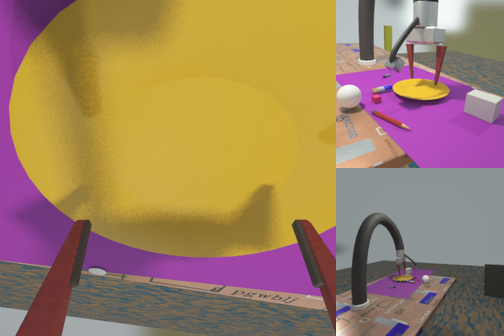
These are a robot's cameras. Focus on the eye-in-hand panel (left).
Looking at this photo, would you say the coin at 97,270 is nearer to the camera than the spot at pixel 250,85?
no
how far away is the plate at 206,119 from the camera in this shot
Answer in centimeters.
approximately 11.3 cm
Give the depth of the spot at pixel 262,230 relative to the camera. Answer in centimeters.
approximately 16.5 cm
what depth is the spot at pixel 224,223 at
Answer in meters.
approximately 0.171 m
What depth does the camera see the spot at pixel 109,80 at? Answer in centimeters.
approximately 9.6 cm
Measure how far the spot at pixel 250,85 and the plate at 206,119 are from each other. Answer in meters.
approximately 0.023 m
